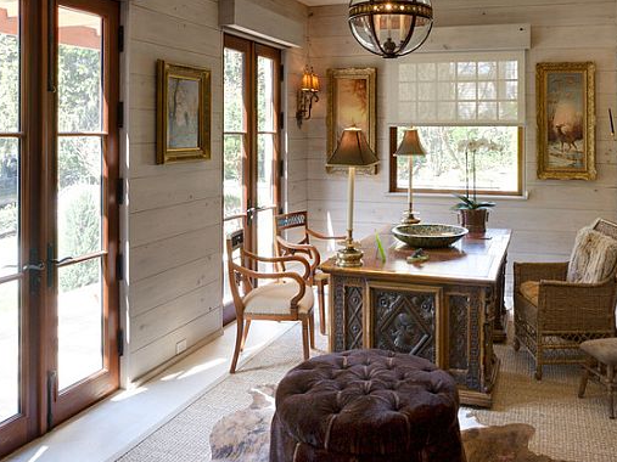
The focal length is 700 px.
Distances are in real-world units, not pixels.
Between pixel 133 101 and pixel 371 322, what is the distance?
1.85m

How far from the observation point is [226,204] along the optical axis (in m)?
5.37

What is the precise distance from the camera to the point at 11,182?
10.6 ft

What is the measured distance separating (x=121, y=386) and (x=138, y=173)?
4.10 feet

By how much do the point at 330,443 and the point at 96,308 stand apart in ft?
6.38

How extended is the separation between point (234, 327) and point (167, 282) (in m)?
1.08

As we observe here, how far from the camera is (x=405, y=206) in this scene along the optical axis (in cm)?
655

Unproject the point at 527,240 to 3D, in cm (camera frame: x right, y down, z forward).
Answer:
(195, 8, 616)

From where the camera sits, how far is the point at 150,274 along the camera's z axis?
430cm

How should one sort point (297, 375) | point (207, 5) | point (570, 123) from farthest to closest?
point (570, 123)
point (207, 5)
point (297, 375)

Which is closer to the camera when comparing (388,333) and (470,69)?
(388,333)

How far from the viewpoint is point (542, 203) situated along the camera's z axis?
6.09 metres

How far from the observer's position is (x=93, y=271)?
12.8ft

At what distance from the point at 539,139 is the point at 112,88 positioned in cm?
372

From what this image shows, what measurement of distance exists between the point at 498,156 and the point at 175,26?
10.5ft

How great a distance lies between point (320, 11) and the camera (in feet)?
21.7

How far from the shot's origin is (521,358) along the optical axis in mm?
4619

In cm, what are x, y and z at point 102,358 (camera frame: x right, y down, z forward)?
(-117, 72, 405)

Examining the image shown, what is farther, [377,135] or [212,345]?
[377,135]

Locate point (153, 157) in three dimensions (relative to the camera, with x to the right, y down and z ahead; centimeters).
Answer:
(-93, -45, 427)

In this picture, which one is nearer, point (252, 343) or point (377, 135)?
point (252, 343)

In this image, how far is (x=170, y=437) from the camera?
11.4 feet

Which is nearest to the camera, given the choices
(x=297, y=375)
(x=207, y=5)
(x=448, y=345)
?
(x=297, y=375)
